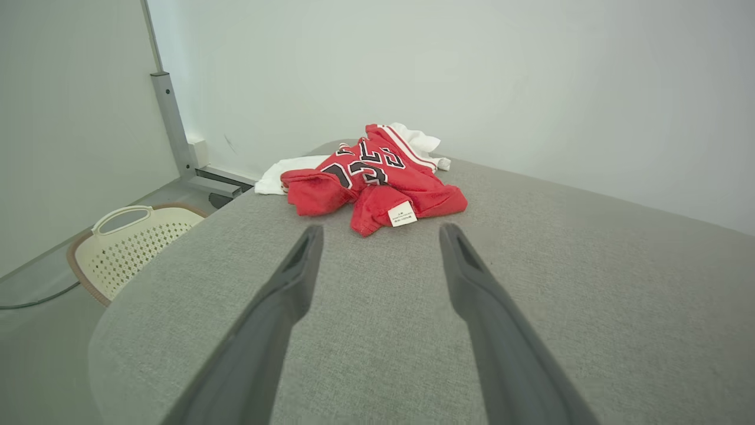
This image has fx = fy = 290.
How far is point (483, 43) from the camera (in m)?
0.56
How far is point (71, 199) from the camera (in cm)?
59.2
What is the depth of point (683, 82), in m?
0.49
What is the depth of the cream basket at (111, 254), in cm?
56.5
